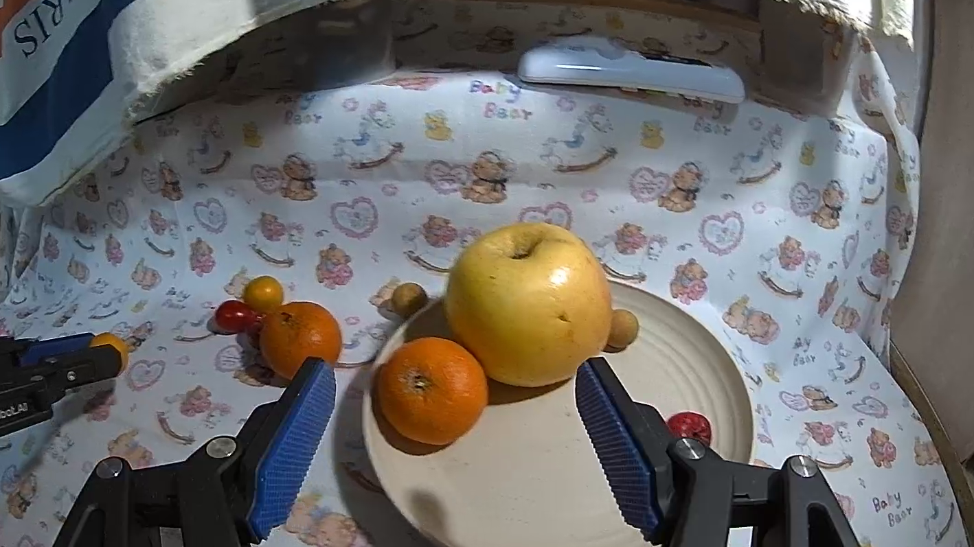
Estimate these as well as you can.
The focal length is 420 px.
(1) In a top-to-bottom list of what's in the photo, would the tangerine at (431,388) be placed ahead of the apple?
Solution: no
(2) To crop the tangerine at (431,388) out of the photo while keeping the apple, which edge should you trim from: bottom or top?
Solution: bottom
